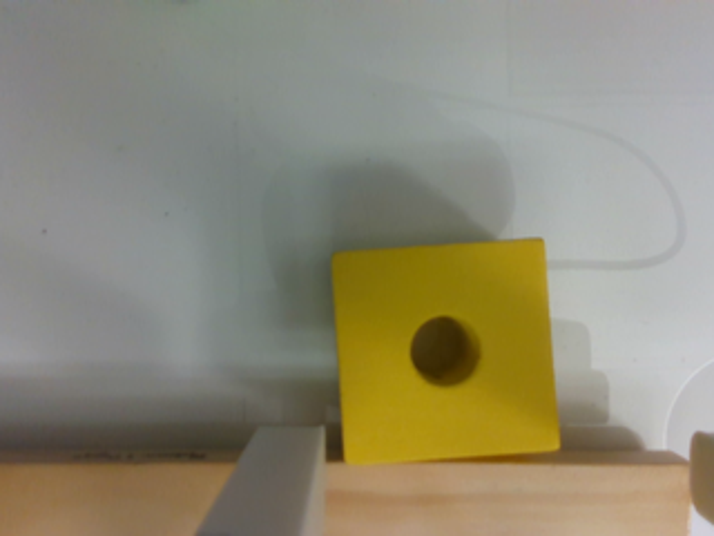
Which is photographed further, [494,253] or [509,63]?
[509,63]

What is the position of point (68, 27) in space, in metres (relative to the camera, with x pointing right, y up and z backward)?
(-0.077, 0.064, -0.184)

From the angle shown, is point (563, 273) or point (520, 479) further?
point (563, 273)

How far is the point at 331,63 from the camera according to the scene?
18.8 centimetres

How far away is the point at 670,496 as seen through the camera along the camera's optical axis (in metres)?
0.172

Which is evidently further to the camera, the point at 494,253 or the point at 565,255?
the point at 565,255

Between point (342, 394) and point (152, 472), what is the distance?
1.99 inches

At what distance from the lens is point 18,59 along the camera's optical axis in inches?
7.22

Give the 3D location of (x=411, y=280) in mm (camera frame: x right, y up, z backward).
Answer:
(12, -3, -159)

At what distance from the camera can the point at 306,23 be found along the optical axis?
7.37 inches

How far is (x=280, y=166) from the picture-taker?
18.7 centimetres

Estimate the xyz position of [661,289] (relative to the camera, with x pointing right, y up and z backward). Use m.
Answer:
(0.084, -0.006, -0.192)

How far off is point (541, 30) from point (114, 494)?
16.4 centimetres

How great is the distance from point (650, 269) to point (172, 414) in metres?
0.137

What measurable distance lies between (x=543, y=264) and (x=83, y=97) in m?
0.127

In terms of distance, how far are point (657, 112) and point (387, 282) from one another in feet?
0.312

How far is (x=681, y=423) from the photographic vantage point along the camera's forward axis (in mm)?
192

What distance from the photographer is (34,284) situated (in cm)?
18.4

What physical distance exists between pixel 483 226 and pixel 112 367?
10.8cm

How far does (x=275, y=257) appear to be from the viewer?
18.7 cm

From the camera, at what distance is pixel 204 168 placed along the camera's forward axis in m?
0.186
